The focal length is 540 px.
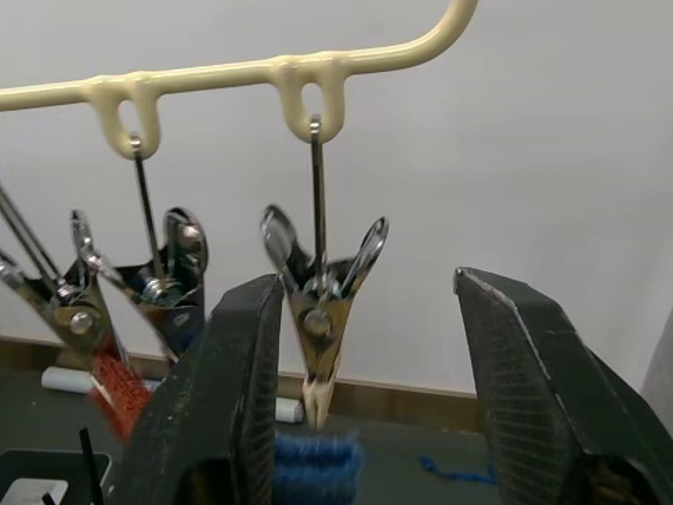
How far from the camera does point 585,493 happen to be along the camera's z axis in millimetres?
63

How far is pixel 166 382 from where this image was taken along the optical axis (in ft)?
0.229

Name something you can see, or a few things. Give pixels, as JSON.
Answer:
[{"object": "end clip", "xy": [322, 310]}, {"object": "blue sock", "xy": [310, 472]}]

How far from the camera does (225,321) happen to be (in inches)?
3.13

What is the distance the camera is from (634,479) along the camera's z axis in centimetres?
6.1

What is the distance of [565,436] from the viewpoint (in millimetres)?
65

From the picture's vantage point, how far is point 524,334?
0.248 ft

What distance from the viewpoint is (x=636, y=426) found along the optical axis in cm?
6.4
